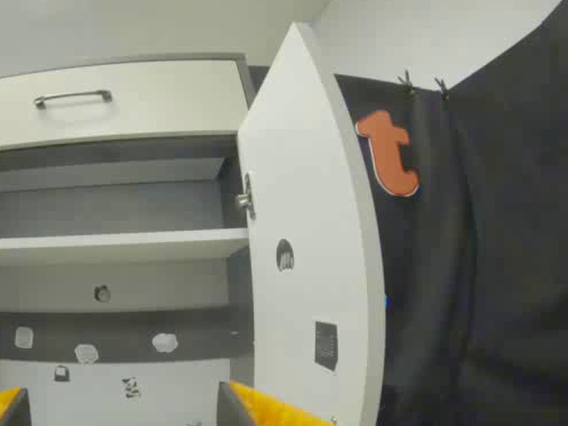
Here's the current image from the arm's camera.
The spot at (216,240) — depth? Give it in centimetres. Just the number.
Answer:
46.5
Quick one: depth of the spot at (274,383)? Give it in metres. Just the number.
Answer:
0.358
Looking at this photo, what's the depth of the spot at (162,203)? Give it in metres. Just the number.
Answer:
0.692
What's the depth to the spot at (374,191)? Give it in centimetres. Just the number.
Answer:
90.0
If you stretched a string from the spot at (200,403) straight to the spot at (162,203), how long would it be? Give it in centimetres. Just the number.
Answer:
46.4
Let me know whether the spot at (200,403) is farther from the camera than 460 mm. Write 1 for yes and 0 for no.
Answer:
1
